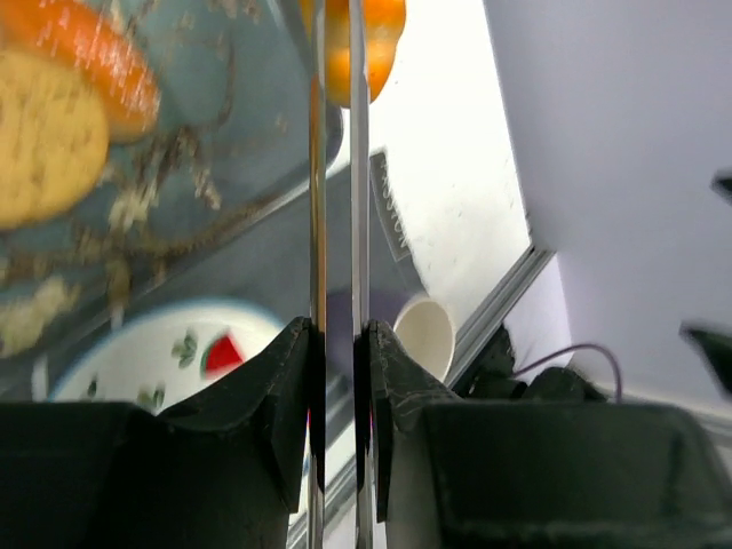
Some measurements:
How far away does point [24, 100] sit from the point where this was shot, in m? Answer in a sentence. Point [24, 100] is at a depth of 0.19 m.
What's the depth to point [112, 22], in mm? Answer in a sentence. The estimated depth of point [112, 22] from the camera is 259 mm.
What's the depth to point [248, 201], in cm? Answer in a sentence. Along the camera's viewing axis, point [248, 201] is 33 cm out.
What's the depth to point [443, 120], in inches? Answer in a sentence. The distance from the camera to point [443, 120] is 20 in.
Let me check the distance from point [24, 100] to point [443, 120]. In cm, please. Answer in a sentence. The vector from point [24, 100] to point [443, 120] has a length of 40 cm.
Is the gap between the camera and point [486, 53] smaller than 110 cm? Yes
